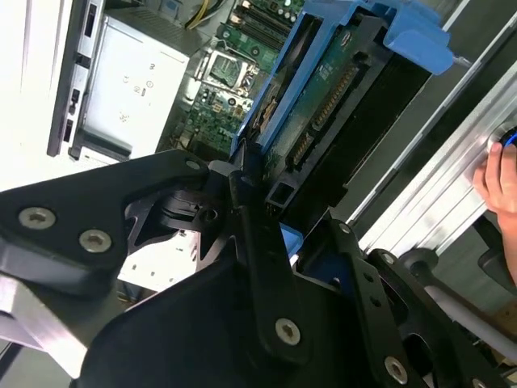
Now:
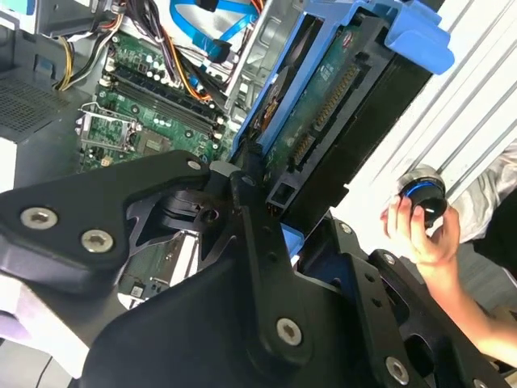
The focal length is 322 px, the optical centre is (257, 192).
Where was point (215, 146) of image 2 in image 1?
hidden
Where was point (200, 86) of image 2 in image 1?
hidden
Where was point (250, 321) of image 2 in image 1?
on the gripper
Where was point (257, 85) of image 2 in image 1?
hidden
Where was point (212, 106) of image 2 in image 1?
hidden
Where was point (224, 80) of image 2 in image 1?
hidden
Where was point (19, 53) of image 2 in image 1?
out of view
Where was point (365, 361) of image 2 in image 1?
on the gripper
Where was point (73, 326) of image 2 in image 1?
on the gripper
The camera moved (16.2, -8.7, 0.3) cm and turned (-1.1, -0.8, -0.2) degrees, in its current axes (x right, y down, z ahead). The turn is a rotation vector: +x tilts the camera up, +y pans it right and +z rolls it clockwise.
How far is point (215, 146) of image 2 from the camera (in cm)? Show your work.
In image 1: hidden, so can't triangulate
Estimated depth ≈ 43.7 cm
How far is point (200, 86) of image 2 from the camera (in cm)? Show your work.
In image 1: hidden, so can't triangulate
Estimated depth ≈ 36.4 cm
